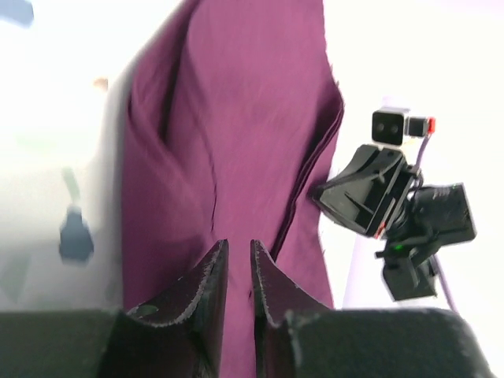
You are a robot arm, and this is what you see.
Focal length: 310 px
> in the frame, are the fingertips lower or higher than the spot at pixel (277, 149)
lower
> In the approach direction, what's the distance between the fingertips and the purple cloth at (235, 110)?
about 7.2 cm
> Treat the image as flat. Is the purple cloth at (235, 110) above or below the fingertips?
above
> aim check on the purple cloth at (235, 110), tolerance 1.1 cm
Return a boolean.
false
